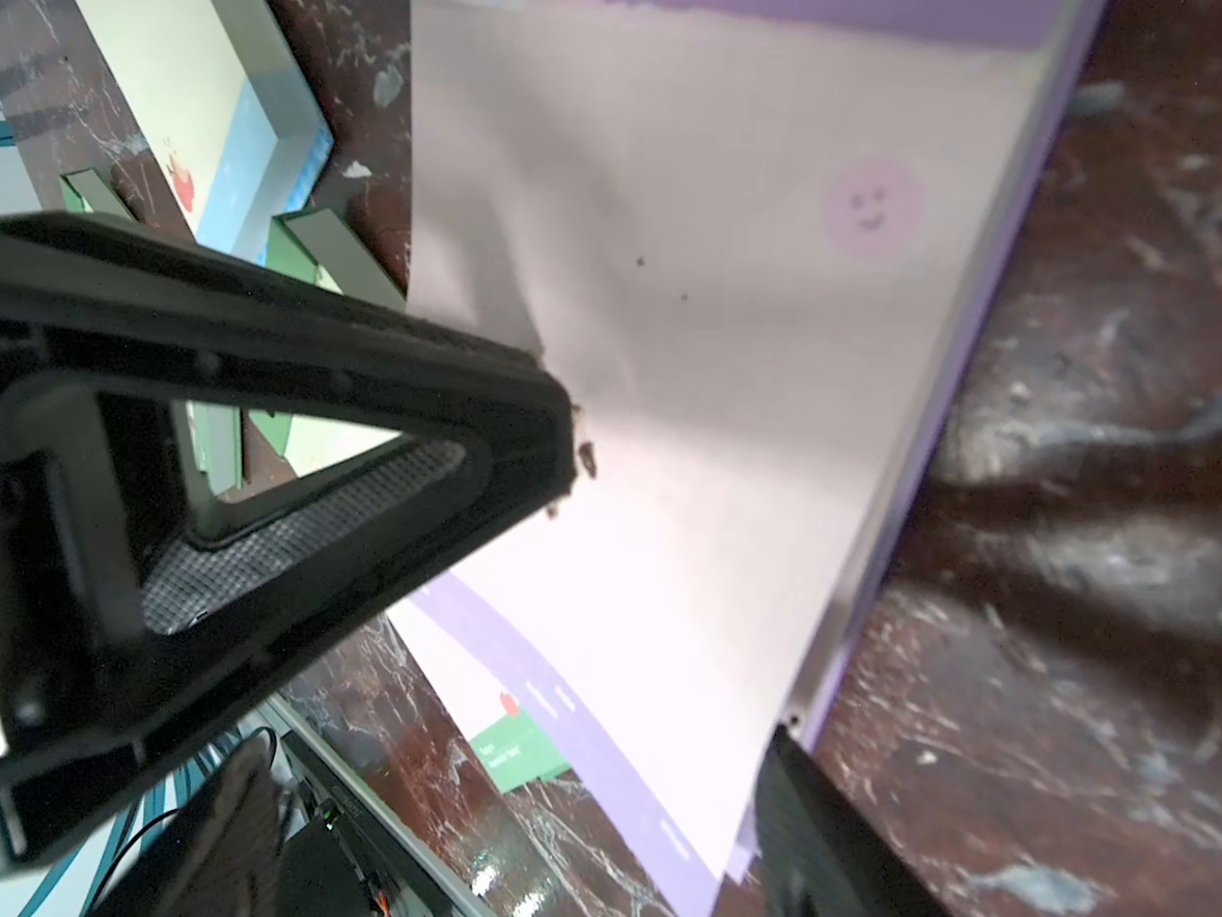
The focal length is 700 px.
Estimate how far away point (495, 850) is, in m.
0.281
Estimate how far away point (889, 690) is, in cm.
11.4
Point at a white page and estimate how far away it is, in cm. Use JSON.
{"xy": [653, 160], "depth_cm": 9.3}
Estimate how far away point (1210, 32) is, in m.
0.064
